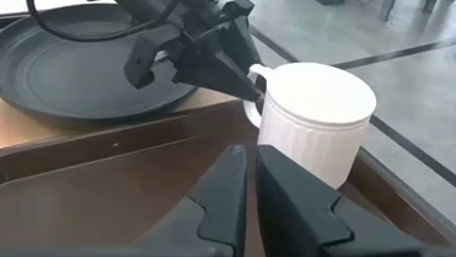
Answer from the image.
Drag the white mug horizontally toward the nearest side edge of the frame. Which of its sides is at the back, left or right? Answer in JSON.

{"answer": "left"}

If the white mug slid a bit rightward in the camera's view, would the room between it and the gripper become larger or smaller? Answer in JSON.

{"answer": "larger"}

